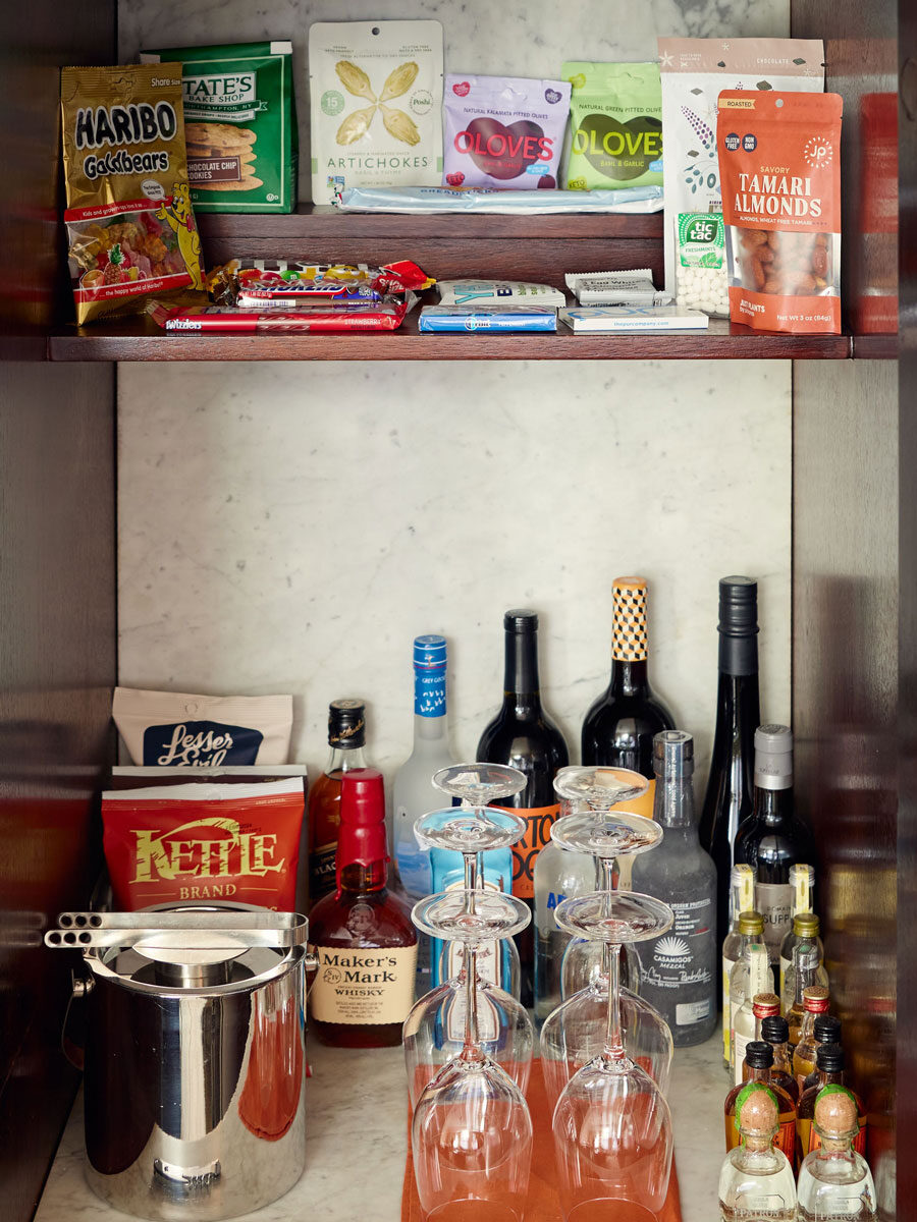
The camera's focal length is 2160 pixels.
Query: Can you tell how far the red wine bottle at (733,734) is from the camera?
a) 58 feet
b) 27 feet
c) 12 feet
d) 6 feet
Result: d
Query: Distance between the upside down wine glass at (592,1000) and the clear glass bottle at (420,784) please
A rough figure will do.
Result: 1 foot.
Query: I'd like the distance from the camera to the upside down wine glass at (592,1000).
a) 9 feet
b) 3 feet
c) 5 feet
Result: c
